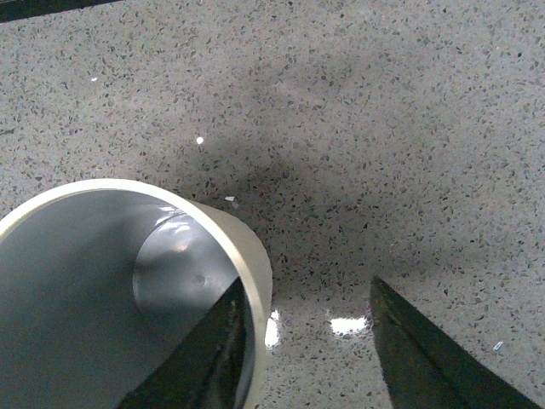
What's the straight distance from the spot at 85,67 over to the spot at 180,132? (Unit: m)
~0.067 metres
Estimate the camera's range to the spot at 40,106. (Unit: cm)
~18.9 centimetres
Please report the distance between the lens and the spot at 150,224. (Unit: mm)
~173 millimetres
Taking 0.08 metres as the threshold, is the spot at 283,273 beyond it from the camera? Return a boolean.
true
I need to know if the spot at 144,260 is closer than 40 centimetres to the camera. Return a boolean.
true
